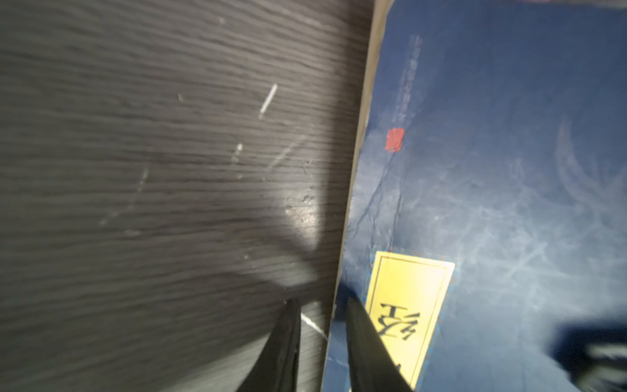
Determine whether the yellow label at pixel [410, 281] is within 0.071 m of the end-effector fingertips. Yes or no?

Yes

